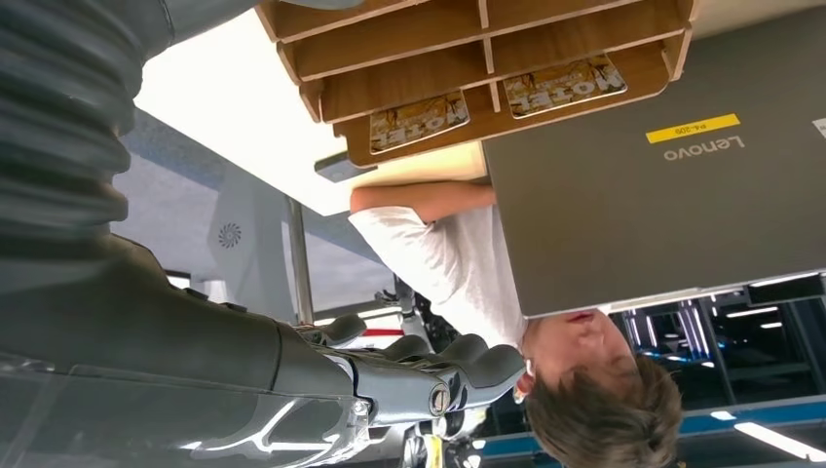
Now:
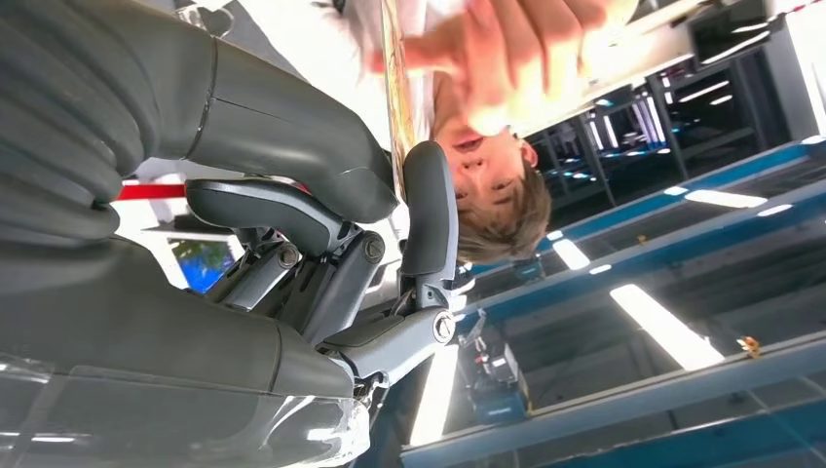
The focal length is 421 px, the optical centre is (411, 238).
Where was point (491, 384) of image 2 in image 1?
out of view
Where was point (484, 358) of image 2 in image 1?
out of view
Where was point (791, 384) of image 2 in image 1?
out of view
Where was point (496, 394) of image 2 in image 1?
out of view
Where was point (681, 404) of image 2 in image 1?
out of view
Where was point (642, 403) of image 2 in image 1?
out of view
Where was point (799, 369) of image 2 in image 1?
out of view
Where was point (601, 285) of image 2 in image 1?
out of view
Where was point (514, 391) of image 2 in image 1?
out of view
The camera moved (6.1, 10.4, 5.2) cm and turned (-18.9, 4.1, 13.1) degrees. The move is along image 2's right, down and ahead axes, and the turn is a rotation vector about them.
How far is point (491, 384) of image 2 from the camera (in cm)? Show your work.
In image 1: out of view, so can't triangulate
Depth ≈ 221.0 cm
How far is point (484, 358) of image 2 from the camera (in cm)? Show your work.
In image 1: out of view, so can't triangulate
Depth ≈ 224.6 cm
